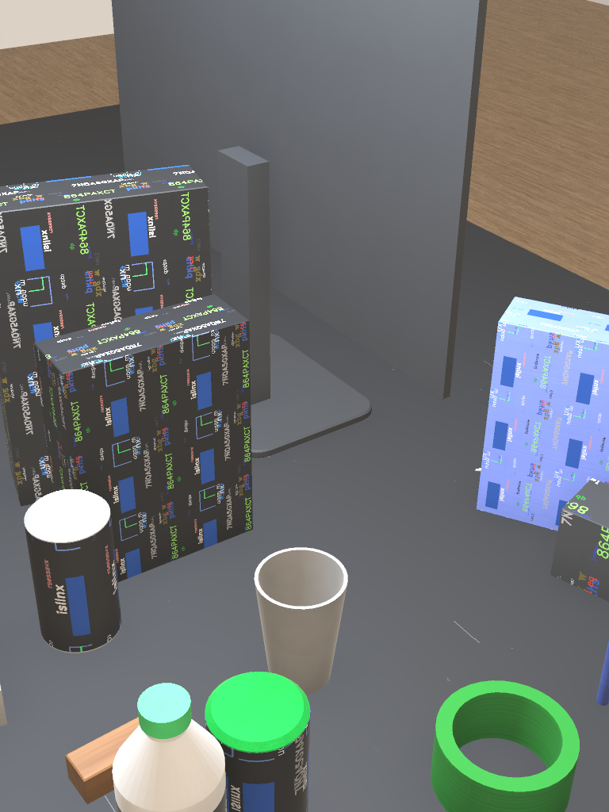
- So how far away from us is the point at (344, 502) in this picture? Tell me briefly.
- Estimated at 107.3cm.
- How far away from the viewer does the box seen at (155, 427) sit? Tell me briefly.
- 91.3cm.
- Estimate the camera's range to the cup seen at (300, 628). Tell me briefly.
- 81.2cm or so.
- I want to know how far the point at (255, 259) is from the camera. Tell me briefly.
- Approximately 111.8cm.
- Depth of the can seen at (74, 569) from the viewer? Tell me briefly.
- Maybe 84.6cm.
- depth check: the point at (97, 706) vs the point at (212, 11), which is farther
Answer in a sentence.
- The point at (212, 11) is further away.
